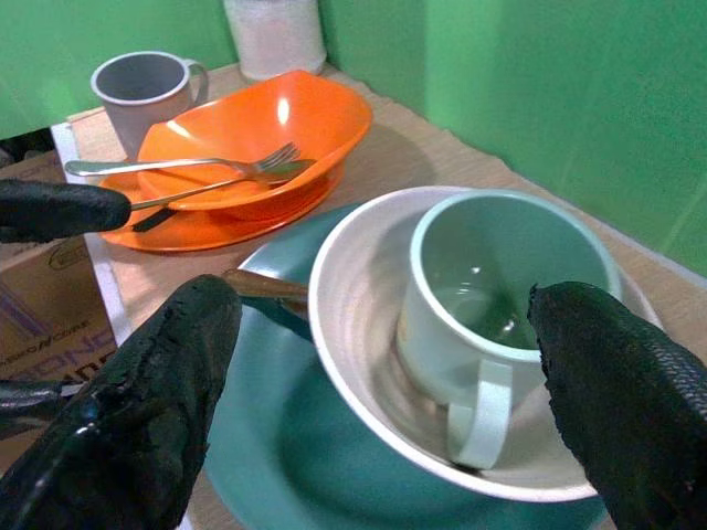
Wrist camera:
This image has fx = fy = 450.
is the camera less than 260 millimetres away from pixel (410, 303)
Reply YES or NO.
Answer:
YES.
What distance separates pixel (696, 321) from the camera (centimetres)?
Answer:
26 centimetres.
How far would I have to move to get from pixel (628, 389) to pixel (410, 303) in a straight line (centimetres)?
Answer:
13 centimetres.
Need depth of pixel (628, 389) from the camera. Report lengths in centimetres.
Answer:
7 centimetres.
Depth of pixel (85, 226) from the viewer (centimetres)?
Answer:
17 centimetres.
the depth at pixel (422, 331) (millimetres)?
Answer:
186 millimetres.
